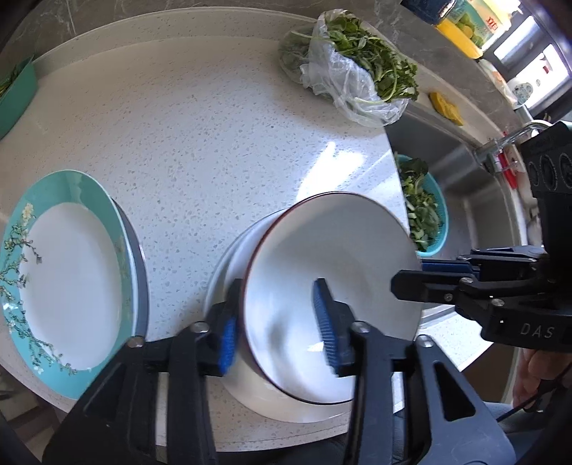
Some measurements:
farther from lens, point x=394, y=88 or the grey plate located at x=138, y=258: point x=394, y=88
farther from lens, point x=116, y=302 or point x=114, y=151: point x=114, y=151
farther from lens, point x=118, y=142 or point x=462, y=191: point x=462, y=191
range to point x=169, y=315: 15.3 cm
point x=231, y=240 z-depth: 17.9 cm
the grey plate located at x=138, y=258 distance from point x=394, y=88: 33.4 cm
